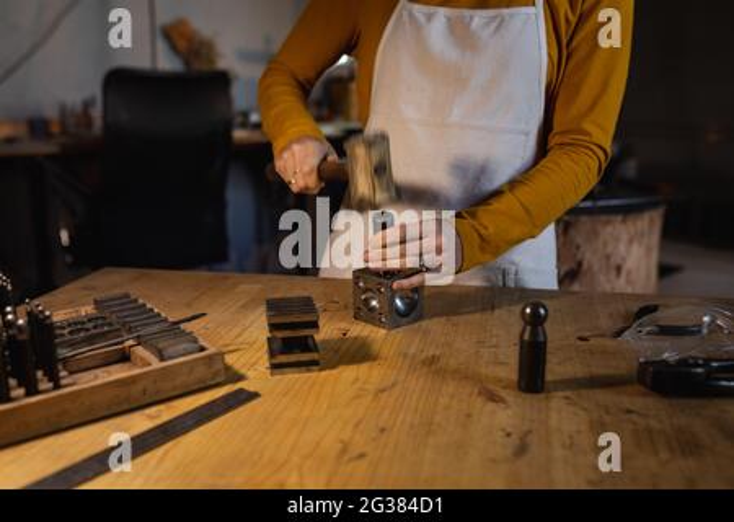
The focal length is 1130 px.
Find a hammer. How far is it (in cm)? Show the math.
Position in the image: (361, 172)
Endpoints: (268, 165), (392, 176)
Apparent size = √((392 − 268)² + (176 − 165)²) = 124 px
Real size ≈ 21.3 cm
Distance = focal length × real size / apparent size = 1130 × 21.3 / 124 = 194.1 cm
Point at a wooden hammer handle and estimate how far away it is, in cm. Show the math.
Position in the image: (323, 172)
Endpoints: (266, 173), (348, 170)
Apparent size = √((348 − 266)² + (173 − 170)²) = 82 px
Real size ≈ 15.1 cm
Distance = focal length × real size / apparent size = 1130 × 15.1 / 82 = 208.1 cm
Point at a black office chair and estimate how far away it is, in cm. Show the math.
Position in the image: (165, 168)
Endpoints: (159, 266), (170, 72)
Apparent size = √((170 − 159)² + (266 − 72)²) = 194 px
Real size ≈ 63.2 cm
Distance = focal length × real size / apparent size = 1130 × 63.2 / 194 = 368.1 cm
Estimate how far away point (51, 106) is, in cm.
435.7
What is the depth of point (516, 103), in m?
2.277
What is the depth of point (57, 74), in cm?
438.3
